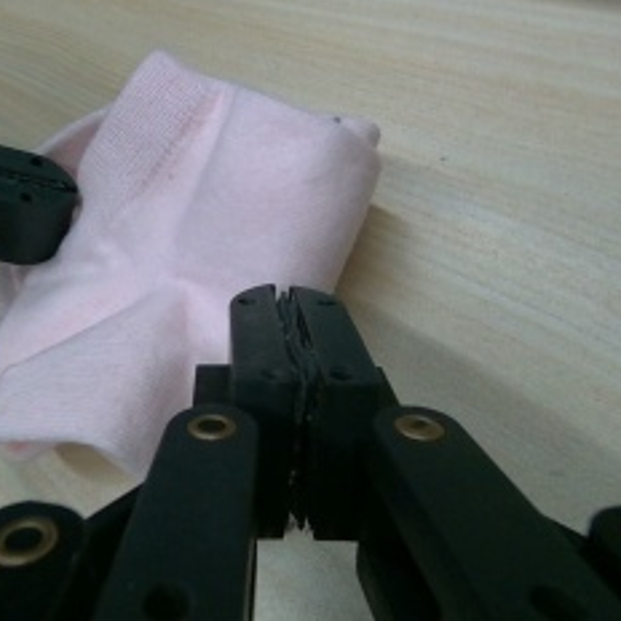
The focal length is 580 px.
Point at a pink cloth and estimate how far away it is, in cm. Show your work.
Pixel: (226, 178)
Edges: (111, 456), (235, 86)
Span in the image = √((235 − 111)² + (456 − 86)²) = 390 px
True span ≈ 6.9 cm
Depth = focal length × true span ÷ span in the image = 580 × 6.9 ÷ 390 = 10.3 cm
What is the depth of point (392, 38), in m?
0.153
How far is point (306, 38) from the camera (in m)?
0.166
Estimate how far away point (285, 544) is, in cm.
11.2
